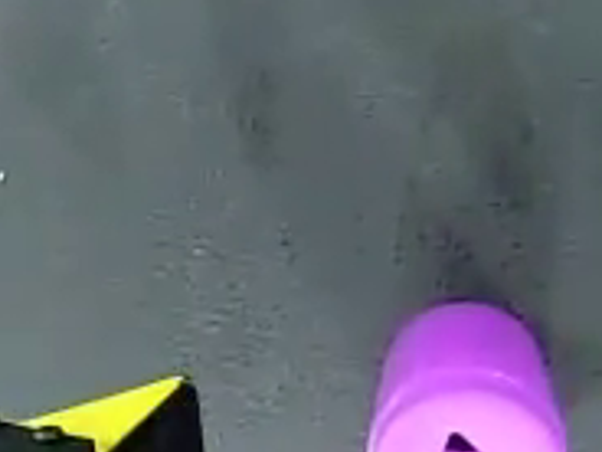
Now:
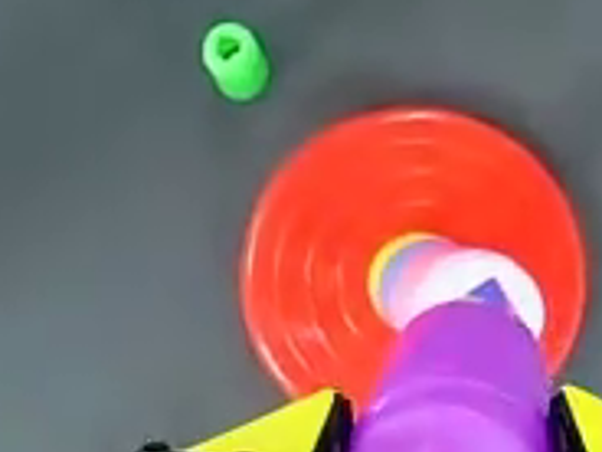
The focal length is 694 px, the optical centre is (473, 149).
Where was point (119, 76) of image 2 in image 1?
[512, 154]
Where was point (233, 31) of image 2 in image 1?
out of view
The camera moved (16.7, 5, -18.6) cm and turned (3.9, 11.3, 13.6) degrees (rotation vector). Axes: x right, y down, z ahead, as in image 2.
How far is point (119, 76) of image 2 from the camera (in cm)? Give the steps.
Match in image 1: (512, 154)
Lens distortion: too large to triangulate
Estimated depth ≈ 32.9 cm
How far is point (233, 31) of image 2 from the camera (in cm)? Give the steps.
Match in image 1: out of view, so can't triangulate
Estimated depth ≈ 29.2 cm
